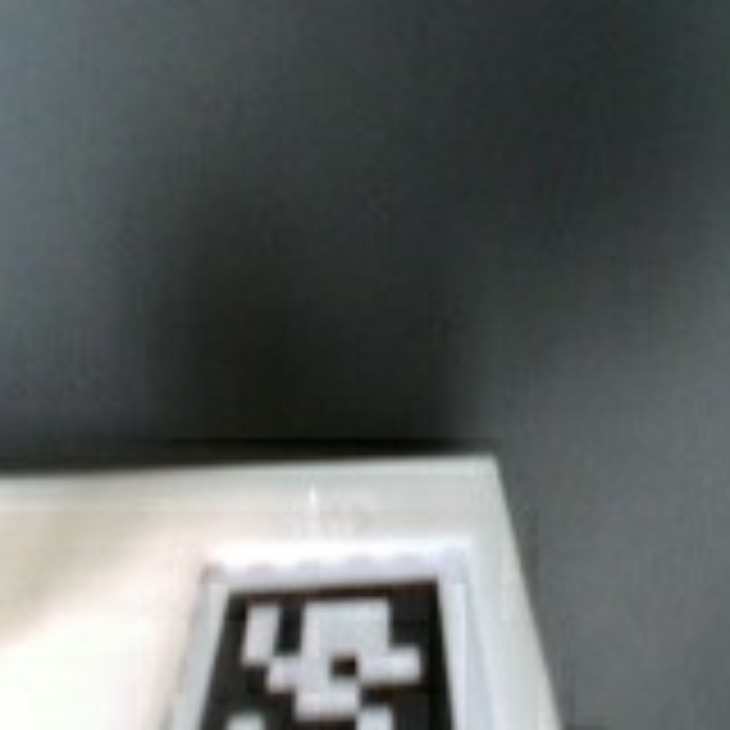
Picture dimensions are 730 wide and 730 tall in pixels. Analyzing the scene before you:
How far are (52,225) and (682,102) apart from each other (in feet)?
0.264

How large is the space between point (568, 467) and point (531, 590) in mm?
12

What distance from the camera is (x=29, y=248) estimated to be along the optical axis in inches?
3.60

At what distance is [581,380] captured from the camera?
9.9cm

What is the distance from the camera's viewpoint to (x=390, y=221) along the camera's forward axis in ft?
0.307

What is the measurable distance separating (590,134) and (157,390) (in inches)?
2.35

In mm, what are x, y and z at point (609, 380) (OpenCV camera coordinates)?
(34, 1, 100)

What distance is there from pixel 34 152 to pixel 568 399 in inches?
2.80

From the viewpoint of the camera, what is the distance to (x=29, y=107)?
89mm

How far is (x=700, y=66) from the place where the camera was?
0.304ft

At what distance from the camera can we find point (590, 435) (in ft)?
0.331

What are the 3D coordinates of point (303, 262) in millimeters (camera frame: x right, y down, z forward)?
(-8, -7, 94)

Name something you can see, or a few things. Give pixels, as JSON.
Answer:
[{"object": "tray", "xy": [66, 677]}]

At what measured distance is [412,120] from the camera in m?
0.092

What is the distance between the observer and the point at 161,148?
3.55 inches
